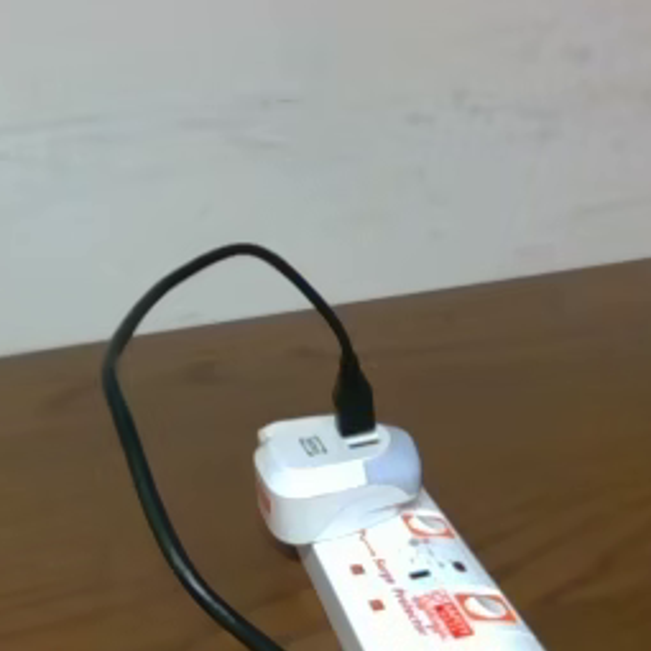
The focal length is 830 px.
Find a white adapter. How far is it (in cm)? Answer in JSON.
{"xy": [338, 481], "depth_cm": 34.1}
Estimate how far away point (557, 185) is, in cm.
63.5
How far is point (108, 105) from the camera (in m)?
0.539
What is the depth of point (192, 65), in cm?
53.7
